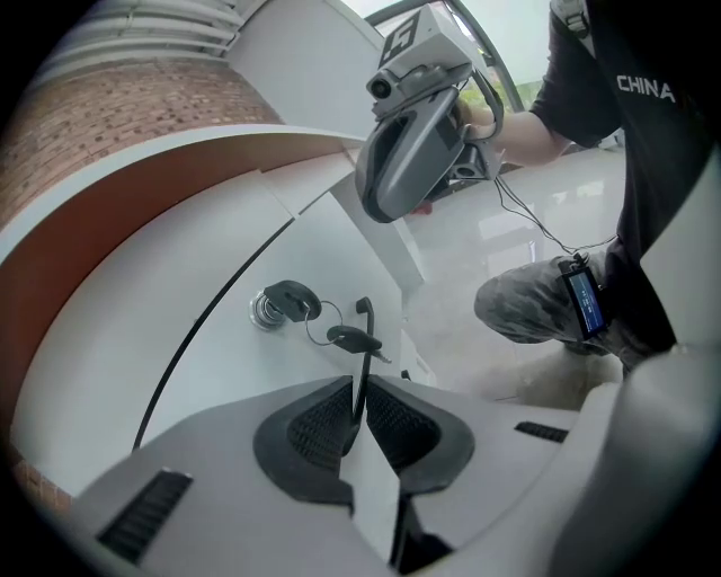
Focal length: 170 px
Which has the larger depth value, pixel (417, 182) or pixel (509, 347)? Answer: pixel (509, 347)
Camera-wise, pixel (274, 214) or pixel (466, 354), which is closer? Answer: pixel (274, 214)
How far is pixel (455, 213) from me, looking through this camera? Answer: 1.196 metres
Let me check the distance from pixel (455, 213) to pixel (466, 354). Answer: 1.137 metres
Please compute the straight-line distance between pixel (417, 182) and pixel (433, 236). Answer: 1.216 metres
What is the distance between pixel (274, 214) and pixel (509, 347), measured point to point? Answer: 0.728 metres
